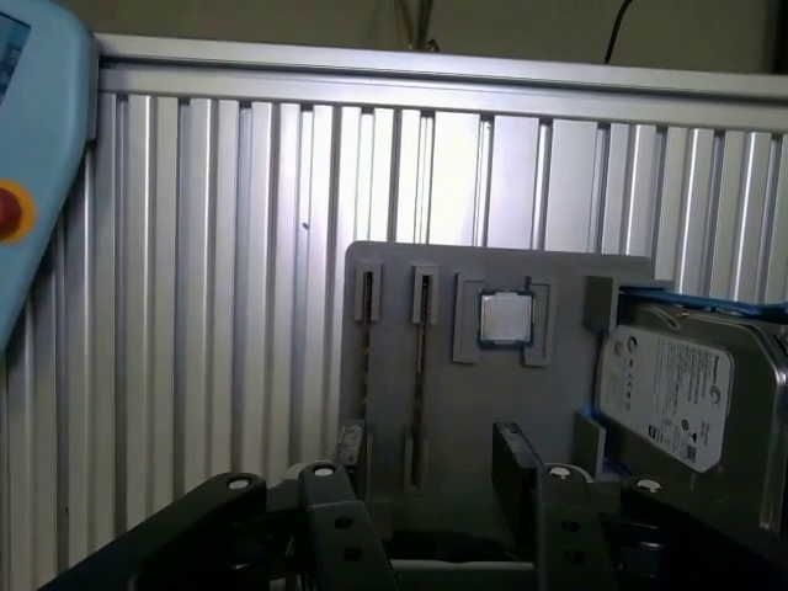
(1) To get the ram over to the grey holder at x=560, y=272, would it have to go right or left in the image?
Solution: Right.
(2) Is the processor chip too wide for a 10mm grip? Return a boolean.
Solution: True
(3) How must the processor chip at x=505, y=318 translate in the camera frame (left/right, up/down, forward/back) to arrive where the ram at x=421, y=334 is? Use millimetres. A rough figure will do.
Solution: 53mm left, 10mm down, 5mm forward.
